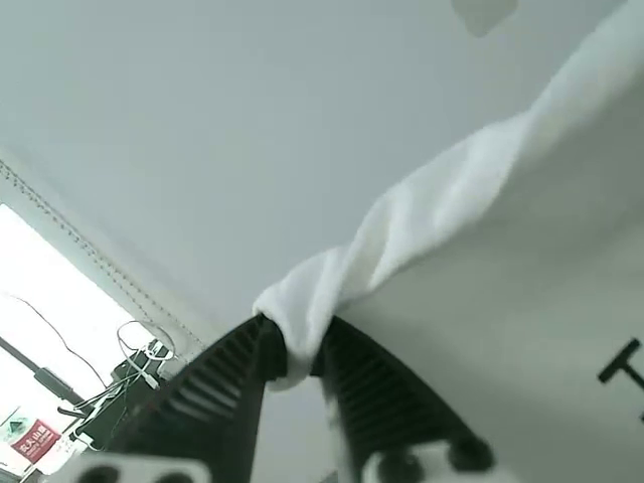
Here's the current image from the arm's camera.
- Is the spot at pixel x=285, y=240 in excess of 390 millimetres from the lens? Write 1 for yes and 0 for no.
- 1
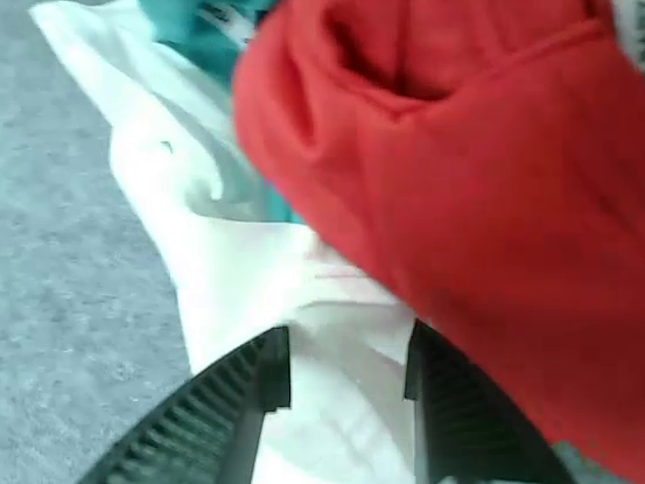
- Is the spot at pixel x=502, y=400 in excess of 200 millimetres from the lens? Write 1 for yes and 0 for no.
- 0
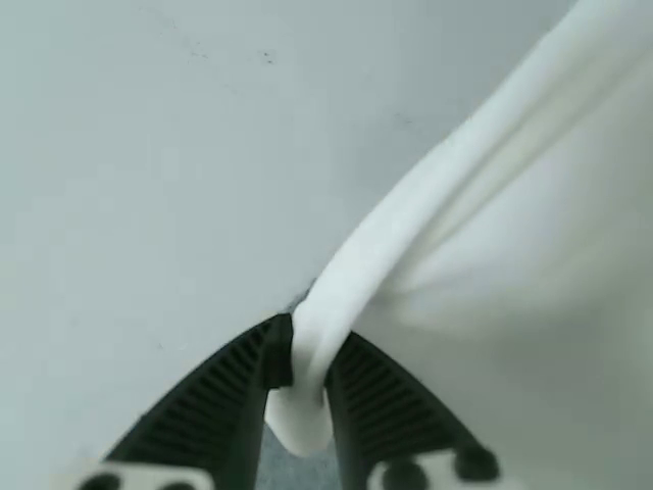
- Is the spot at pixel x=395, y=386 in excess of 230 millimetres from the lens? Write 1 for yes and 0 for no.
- 0
